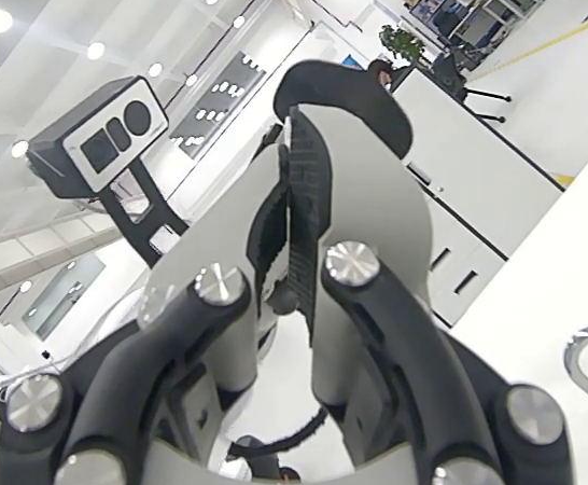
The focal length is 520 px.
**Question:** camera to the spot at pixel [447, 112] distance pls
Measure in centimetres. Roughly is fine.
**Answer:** 200 centimetres

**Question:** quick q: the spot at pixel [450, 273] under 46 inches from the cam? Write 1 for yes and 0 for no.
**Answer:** 0

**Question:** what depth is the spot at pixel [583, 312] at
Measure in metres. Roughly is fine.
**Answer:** 0.39 metres

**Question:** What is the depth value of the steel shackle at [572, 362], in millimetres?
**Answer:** 275 millimetres

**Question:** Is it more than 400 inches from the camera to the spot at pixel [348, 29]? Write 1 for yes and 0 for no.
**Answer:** 0

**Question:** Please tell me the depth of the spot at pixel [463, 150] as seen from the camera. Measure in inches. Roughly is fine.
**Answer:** 79 inches

